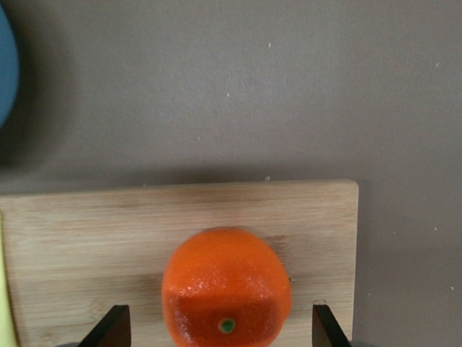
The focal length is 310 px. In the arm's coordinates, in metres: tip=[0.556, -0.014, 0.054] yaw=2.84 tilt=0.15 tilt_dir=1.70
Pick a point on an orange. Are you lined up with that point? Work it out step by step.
Orange: at (225, 296)
Spot straight below the gripper: (222, 311)
Error right in the image ≈ 0.002 m
Error up in the image ≈ 0.014 m
Image right, in the arm's axes = (cos(yaw), sin(yaw)) = (cos(2.84), sin(2.84)) = (-0.955, 0.297)
Image up, in the arm's axes = (-sin(yaw), cos(yaw)) = (-0.297, -0.955)
Move = error right × image right + error up × image up = 0.002 × (-0.955, 0.297) + 0.014 × (-0.297, -0.955) = (-0.006, -0.013) m
Goal = tip + move = (0.556, -0.014) + (-0.006, -0.013) = (0.550, -0.027) m
Distance to move = √((-0.006)² + (-0.013)²) = 0.014 m
Lined up (within 0.02 m)? 0.014 < 0.02, so yes
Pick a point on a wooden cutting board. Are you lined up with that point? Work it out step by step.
Wooden cutting board: at (80, 240)
Spot straight below the gripper: (222, 311)
Error right in the image ≈ -0.089 m
Error up in the image ≈ 0.027 m
Image right, in the arm's axes = (cos(yaw), sin(yaw)) = (cos(2.84), sin(2.84)) = (-0.955, 0.297)
Image up, in the arm's axes = (-sin(yaw), cos(yaw)) = (-0.297, -0.955)
Move = error right × image right + error up × image up = -0.089 × (-0.955, 0.297) + 0.027 × (-0.297, -0.955) = (0.077, -0.052) m
Goal = tip + move = (0.556, -0.014) + (0.077, -0.052) = (0.633, -0.066) m
Distance to move = √(0.077² + (-0.052)²) = 0.093 m
Lined up (within 0.02 m)? 0.093 ≥ 0.02, so no
